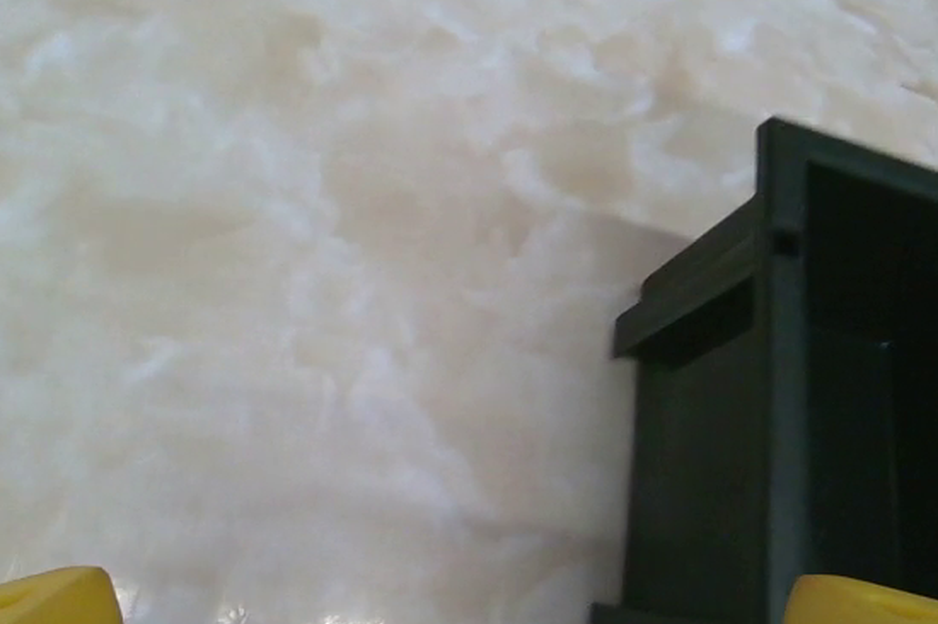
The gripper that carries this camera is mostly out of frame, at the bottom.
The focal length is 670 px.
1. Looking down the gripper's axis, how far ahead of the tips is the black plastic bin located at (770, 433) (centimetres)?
The black plastic bin located at (770, 433) is 4.6 cm ahead.
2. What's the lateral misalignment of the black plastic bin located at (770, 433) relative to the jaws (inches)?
It comes to 2.5 in to the right.
